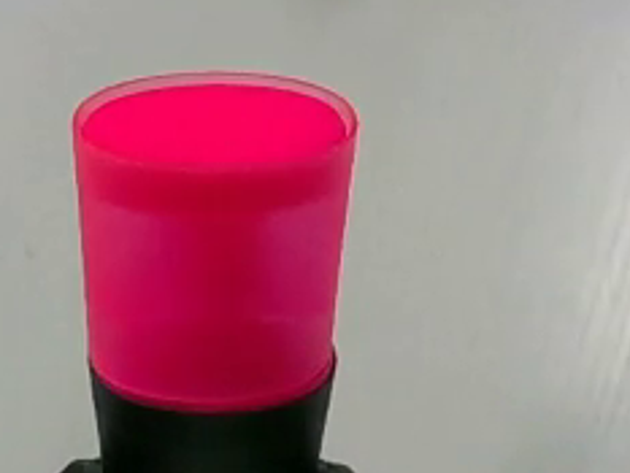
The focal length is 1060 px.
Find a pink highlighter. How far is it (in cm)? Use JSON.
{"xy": [214, 174], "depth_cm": 9.2}
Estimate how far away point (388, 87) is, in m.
0.372
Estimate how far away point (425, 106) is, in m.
0.366
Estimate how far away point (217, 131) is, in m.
0.095
